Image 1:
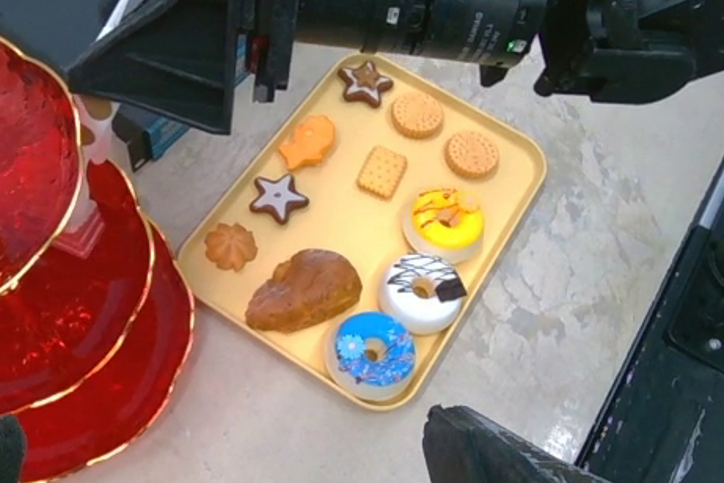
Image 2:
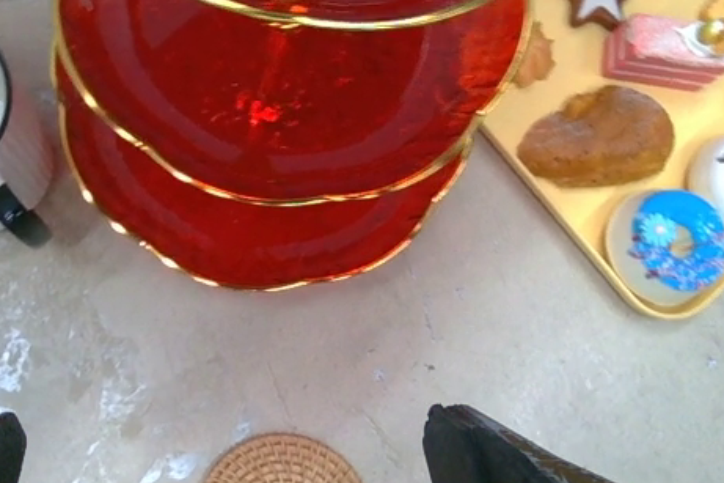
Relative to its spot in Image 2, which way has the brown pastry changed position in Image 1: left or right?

Left

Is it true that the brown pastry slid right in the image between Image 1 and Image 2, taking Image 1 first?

Yes

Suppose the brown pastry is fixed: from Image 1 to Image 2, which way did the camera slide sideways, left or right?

Left

